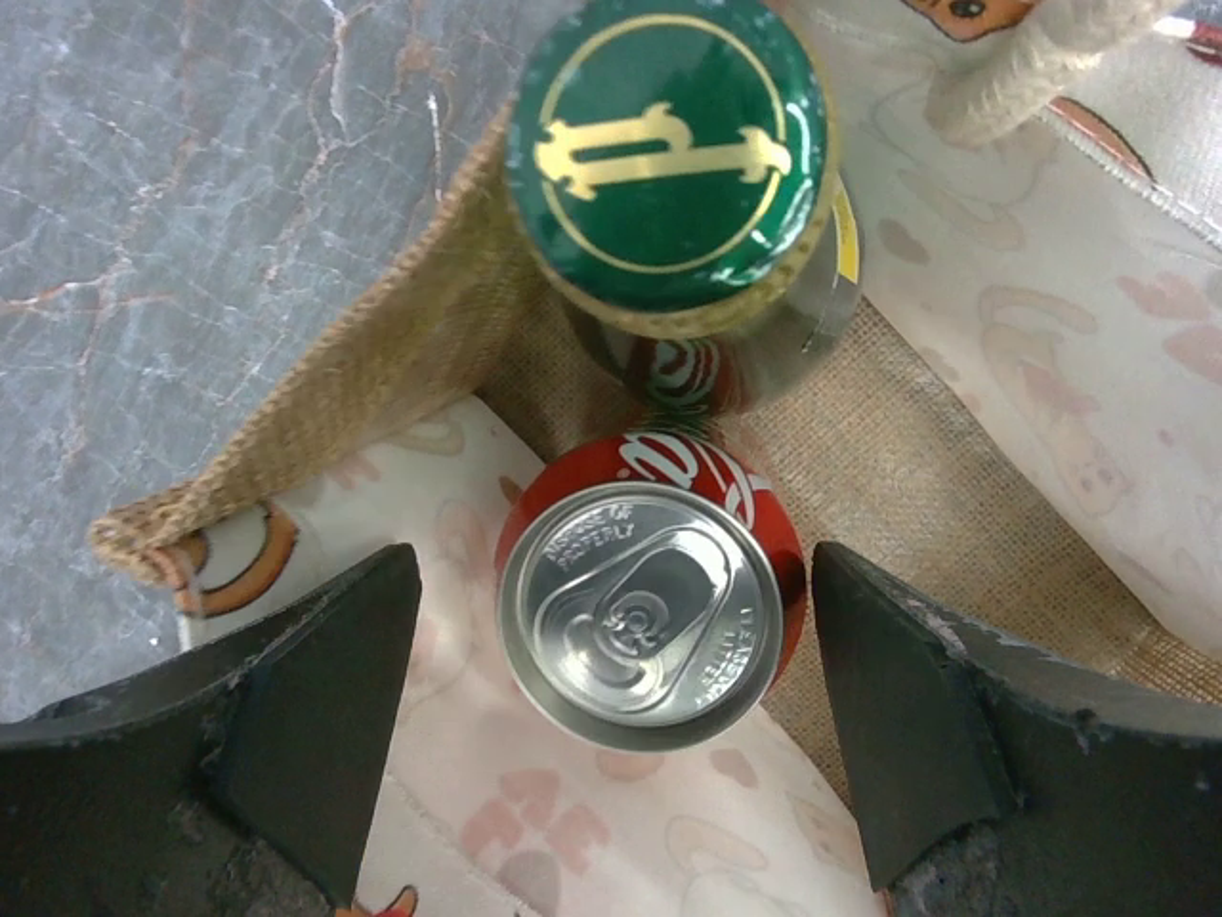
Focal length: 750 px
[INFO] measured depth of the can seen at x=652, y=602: 136 millimeters
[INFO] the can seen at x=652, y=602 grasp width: 58 millimeters
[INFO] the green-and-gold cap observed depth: 54 millimeters
